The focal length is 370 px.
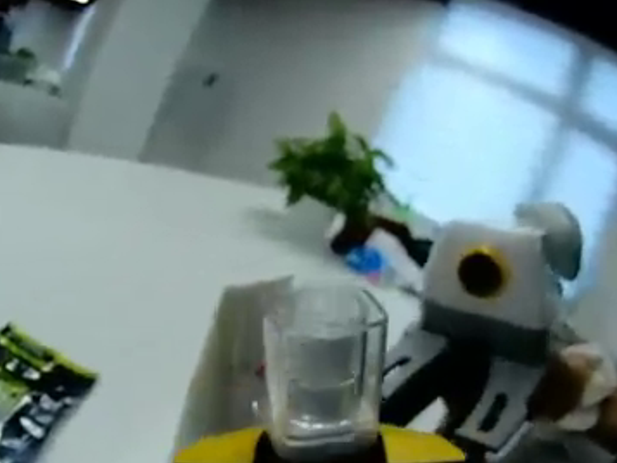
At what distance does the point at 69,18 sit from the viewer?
3.349 meters

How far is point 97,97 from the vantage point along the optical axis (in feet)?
7.234

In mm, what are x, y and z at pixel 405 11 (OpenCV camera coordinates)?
(733, -1721, 2403)

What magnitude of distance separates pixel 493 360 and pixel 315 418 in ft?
0.398

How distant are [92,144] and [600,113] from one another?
3613mm

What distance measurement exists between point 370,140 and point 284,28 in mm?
1319

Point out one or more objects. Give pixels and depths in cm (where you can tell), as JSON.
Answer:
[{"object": "potted plant", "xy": [336, 178], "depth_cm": 98.3}, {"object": "bottle", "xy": [320, 418], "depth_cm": 8.5}, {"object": "sachet", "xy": [4, 410]}]

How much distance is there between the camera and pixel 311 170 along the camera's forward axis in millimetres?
1057

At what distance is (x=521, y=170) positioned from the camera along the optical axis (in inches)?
80.90

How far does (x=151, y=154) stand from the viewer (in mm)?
3350

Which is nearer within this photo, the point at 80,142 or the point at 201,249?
the point at 201,249

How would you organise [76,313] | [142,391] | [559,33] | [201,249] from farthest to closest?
[559,33] > [201,249] > [76,313] > [142,391]

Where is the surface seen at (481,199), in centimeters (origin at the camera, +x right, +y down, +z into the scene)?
(109.3, -22.4, 215.1)

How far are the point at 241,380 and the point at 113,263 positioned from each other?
397 millimetres

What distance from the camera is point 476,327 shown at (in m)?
0.169

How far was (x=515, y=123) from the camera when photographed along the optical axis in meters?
2.076

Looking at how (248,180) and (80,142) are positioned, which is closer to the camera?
(80,142)

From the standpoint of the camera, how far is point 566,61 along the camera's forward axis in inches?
75.50
